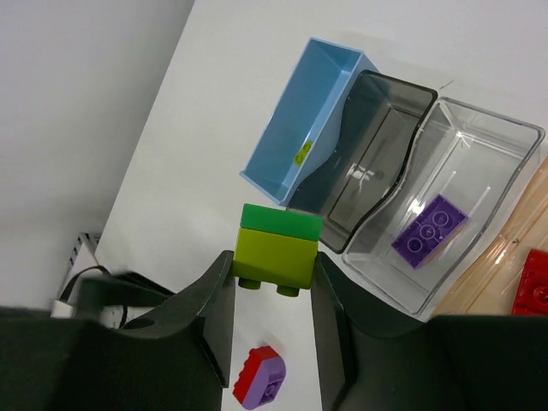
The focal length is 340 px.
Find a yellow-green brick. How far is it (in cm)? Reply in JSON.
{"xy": [278, 253], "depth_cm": 13.0}
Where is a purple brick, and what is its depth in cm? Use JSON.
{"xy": [431, 229], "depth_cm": 29.5}
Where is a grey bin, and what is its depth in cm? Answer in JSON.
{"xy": [377, 145], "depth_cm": 36.7}
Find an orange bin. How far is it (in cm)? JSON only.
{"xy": [505, 257], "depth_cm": 27.6}
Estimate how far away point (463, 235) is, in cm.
29.9
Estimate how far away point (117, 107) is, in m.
0.747
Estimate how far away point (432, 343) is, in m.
0.040
